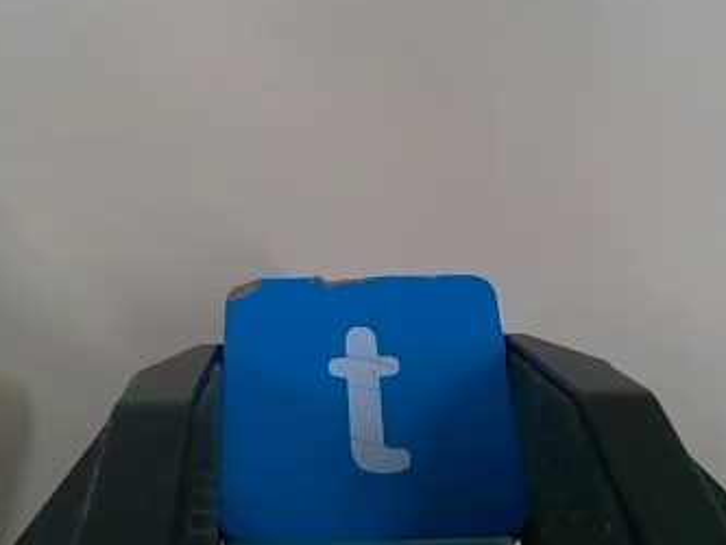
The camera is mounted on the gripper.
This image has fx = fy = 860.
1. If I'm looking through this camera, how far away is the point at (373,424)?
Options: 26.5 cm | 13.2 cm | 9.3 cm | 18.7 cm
9.3 cm
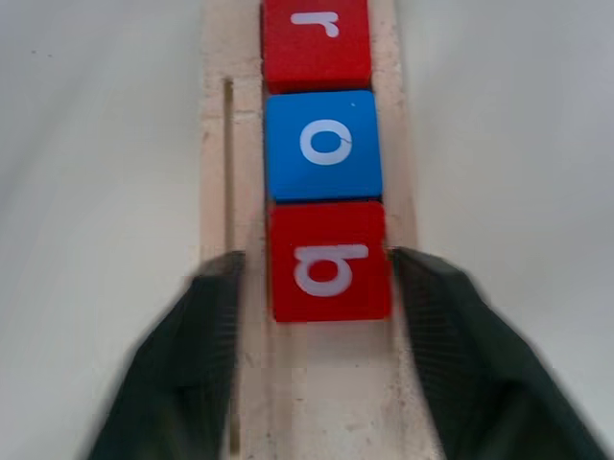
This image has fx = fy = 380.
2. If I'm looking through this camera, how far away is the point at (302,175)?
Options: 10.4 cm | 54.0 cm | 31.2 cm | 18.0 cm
10.4 cm
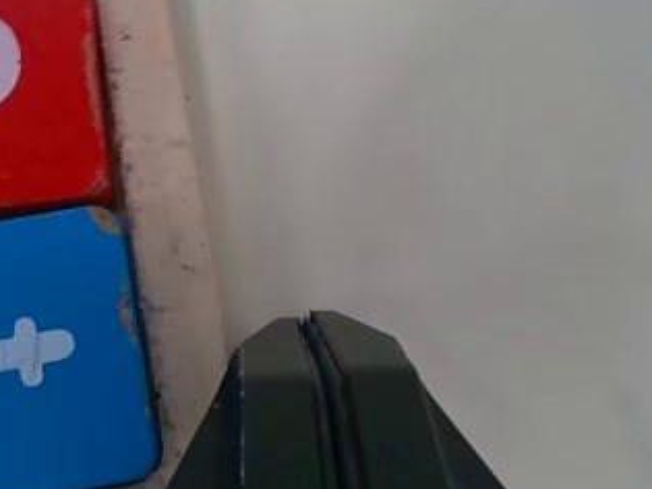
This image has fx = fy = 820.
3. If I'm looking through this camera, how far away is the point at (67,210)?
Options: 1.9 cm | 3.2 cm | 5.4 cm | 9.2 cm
9.2 cm
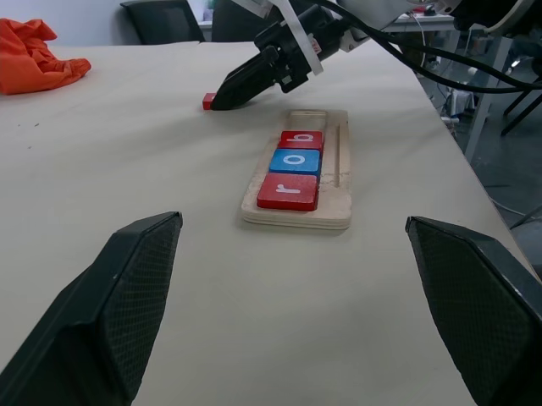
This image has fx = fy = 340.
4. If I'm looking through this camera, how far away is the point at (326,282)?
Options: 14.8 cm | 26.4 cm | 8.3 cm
14.8 cm
